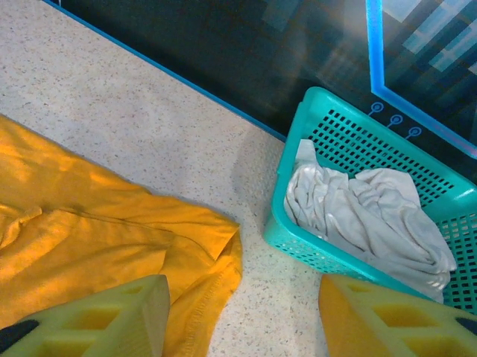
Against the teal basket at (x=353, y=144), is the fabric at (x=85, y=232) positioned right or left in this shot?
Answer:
left
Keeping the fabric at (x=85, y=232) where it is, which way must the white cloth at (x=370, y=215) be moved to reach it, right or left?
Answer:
left
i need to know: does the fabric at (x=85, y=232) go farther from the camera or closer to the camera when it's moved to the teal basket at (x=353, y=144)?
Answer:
farther
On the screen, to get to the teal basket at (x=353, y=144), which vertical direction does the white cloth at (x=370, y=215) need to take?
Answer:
up
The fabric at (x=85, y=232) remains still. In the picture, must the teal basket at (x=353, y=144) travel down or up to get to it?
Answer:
down
